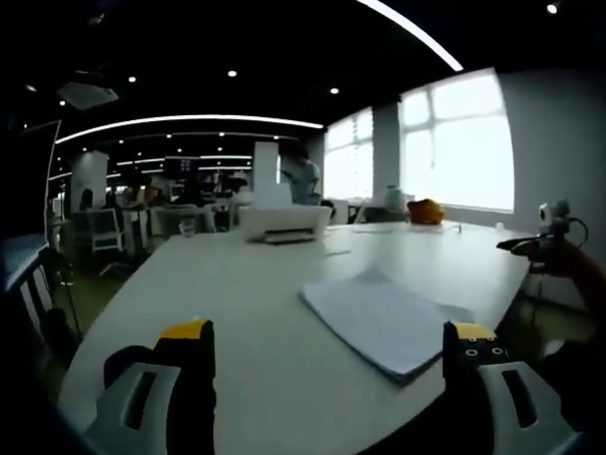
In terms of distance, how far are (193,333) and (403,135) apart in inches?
134.67

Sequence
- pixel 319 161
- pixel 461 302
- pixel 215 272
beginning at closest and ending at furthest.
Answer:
pixel 461 302 < pixel 215 272 < pixel 319 161

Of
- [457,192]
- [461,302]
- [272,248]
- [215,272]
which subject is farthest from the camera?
[457,192]

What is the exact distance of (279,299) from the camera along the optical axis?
1.322 feet

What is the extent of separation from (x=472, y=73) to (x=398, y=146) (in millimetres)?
1687

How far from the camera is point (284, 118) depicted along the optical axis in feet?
13.17

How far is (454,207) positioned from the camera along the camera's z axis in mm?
2110

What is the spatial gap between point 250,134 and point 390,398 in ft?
18.86

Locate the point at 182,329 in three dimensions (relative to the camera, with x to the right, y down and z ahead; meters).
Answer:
(-0.063, 0.051, 0.086)

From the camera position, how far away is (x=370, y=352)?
23.2 centimetres

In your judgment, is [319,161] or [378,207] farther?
[319,161]

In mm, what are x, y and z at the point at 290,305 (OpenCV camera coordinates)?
(-25, 146, 379)

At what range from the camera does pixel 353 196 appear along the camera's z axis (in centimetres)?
404.0

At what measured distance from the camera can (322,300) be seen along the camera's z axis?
38.8 centimetres

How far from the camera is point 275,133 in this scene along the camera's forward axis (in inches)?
207.78

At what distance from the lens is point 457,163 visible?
200.9cm

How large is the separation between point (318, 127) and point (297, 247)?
4.35 m

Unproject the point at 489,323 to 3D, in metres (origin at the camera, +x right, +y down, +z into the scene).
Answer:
(0.314, 0.169, 0.227)

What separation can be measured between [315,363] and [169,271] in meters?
0.49

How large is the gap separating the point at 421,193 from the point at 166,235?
9.705 ft

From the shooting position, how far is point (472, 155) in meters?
1.79

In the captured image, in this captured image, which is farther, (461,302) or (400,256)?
(400,256)

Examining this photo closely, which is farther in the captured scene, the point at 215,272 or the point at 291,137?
the point at 291,137
